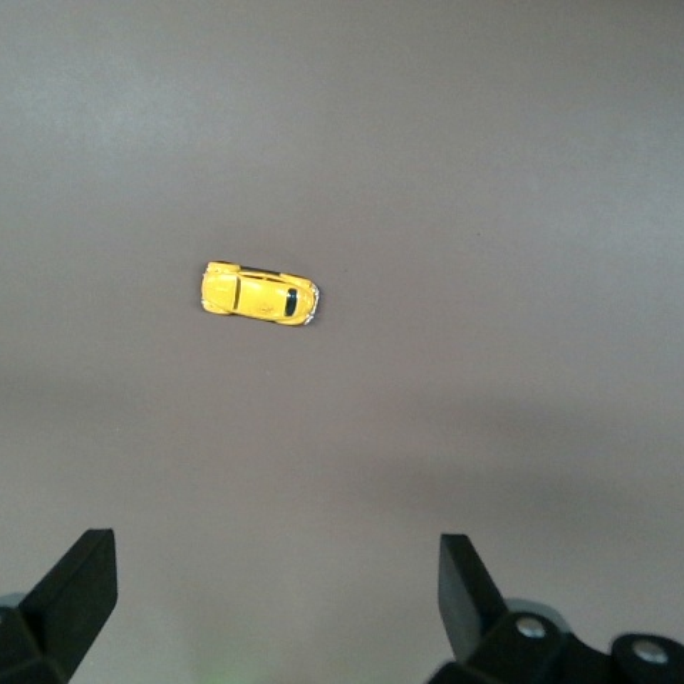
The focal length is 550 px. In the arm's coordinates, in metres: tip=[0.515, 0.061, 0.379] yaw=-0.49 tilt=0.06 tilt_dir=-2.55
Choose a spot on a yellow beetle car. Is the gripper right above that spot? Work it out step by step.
Yellow beetle car: pixel (255, 292)
Going straight down, the gripper lands at: (314, 339)
Error right in the image ≈ -0.051 m
Error up in the image ≈ 0.049 m
Image right, in the arm's axes = (cos(yaw), sin(yaw)) = (cos(-0.49), sin(-0.49)) = (0.882, -0.471)
Image up, in the arm's axes = (-sin(yaw), cos(yaw)) = (0.471, 0.882)
Move = error right × image right + error up × image up = -0.051 × (0.882, -0.471) + 0.049 × (0.471, 0.882) = (-0.022, 0.067) m
Goal = tip + move = (0.515, 0.061) + (-0.022, 0.067) = (0.493, 0.128) m
Length of the move = √((-0.022)² + 0.067²) = 0.071 m
Lined up (within 0.02 m)? 0.071 ≥ 0.02, so no
